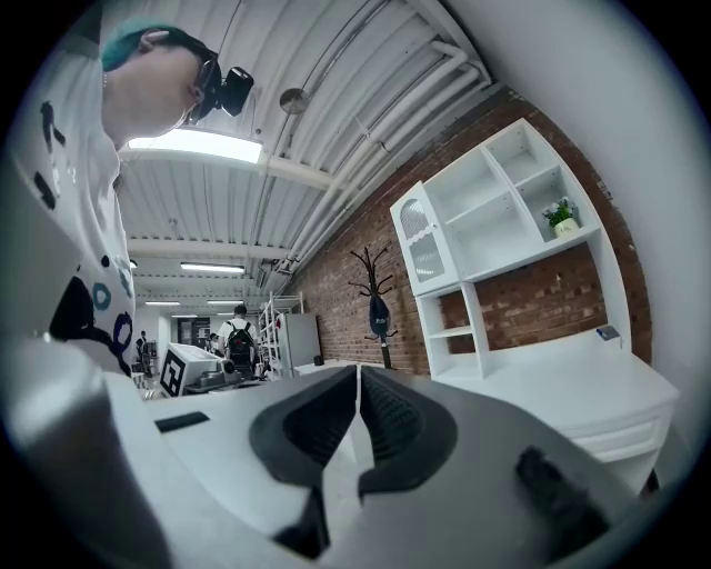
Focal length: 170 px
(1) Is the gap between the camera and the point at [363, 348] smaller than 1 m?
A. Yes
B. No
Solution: B
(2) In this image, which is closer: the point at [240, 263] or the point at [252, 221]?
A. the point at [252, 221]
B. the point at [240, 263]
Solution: A
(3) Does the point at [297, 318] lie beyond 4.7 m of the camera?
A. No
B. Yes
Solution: A
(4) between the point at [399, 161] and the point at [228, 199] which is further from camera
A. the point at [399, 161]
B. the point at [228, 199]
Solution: B
